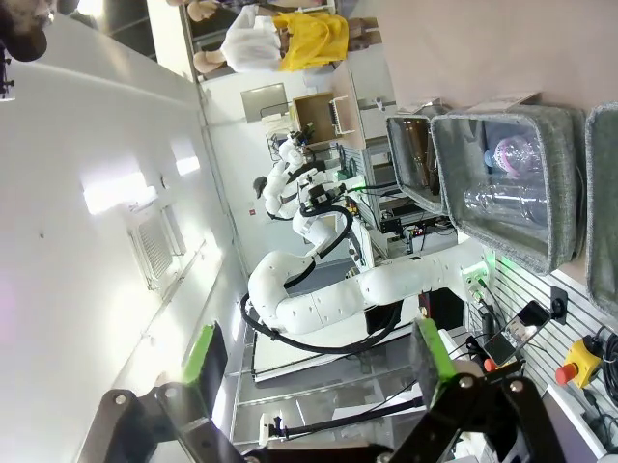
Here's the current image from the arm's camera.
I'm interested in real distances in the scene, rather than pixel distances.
The Euclidean distance from the point at column 154, row 210 to the point at column 277, row 90 measures 3.2 m.
The Euclidean distance from the point at column 302, row 391 to the point at column 118, row 383 measures 2.3 m.
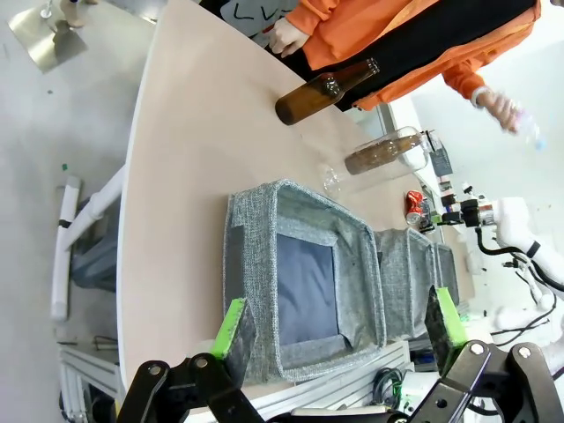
The Euclidean distance from the point at column 471, row 122 to the point at column 498, row 144 measures 0.6 m.
The Euclidean distance from the point at column 504, row 89 to the point at column 448, row 332 measures 2.9 m.
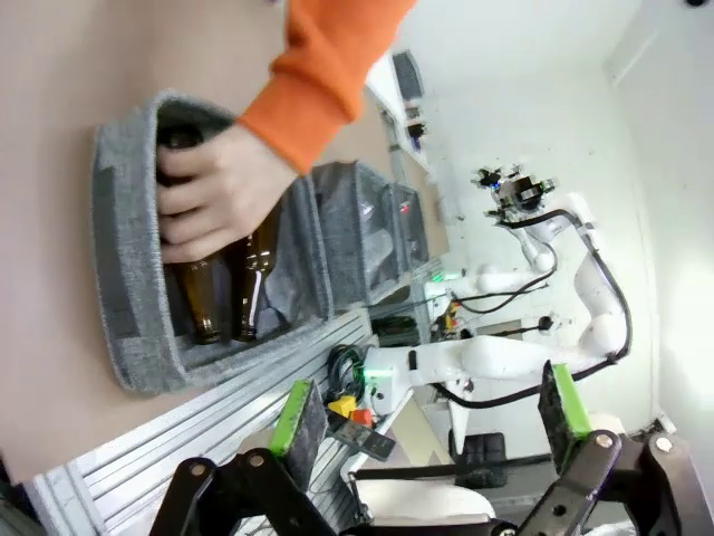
The Euclidean distance from the point at column 398, row 304 to the point at column 190, row 219 measures 2.0 m.
The Euclidean distance from the point at column 598, row 305 to the point at column 211, row 315 measures 1.0 m.
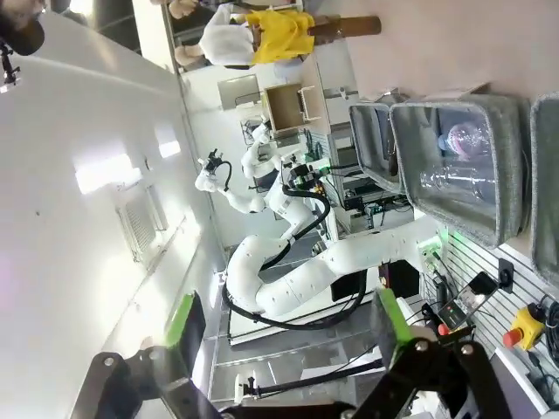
The Euclidean distance from the point at column 202, row 57 to the point at column 95, row 110 measures 1.1 m.
The Euclidean distance from the point at column 23, row 310 to the point at column 194, row 266 measures 2.8 m.
